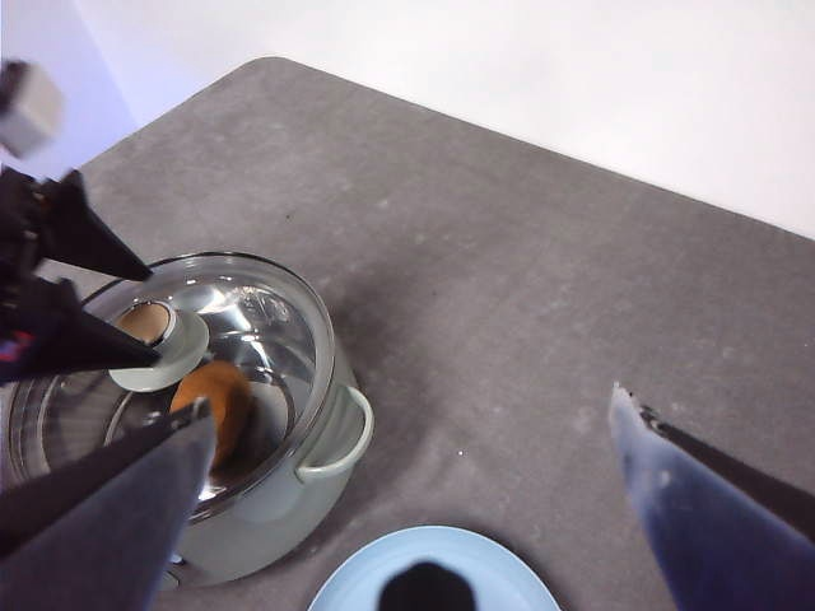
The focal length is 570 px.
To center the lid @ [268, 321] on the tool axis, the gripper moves 132 mm left and 126 mm down.
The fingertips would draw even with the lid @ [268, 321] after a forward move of 354 mm.
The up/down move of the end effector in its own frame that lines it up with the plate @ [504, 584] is 281 mm down.
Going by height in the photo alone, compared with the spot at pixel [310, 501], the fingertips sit higher.
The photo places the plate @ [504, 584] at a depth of 432 mm.
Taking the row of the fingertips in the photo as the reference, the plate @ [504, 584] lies below it.
